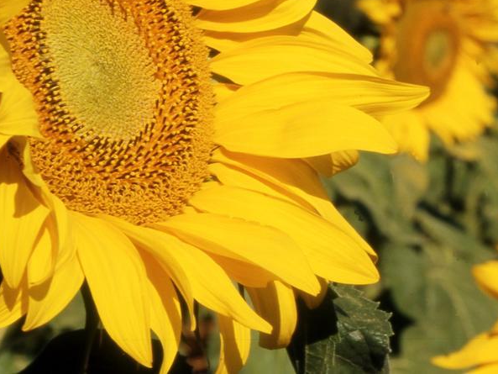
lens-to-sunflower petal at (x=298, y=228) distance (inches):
32.3
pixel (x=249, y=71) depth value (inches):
32.6
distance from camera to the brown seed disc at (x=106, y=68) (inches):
32.4
